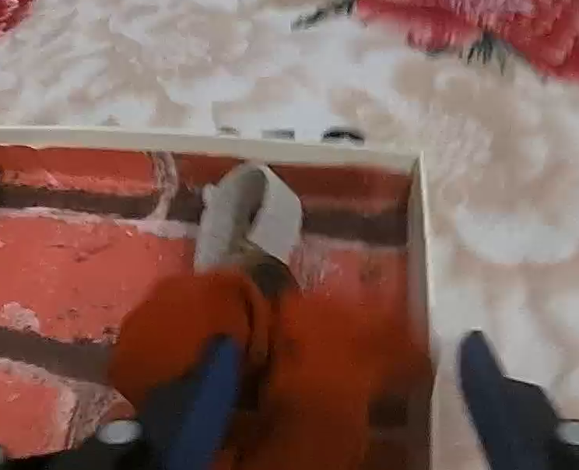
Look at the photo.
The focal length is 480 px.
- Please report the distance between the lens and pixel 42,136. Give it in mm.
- ~227mm
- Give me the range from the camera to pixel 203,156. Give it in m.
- ~0.219m
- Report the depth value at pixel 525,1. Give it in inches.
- ~14.1in
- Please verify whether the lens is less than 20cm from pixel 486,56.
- no
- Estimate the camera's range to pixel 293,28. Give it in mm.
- ~329mm
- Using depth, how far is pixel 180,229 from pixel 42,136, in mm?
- ~96mm
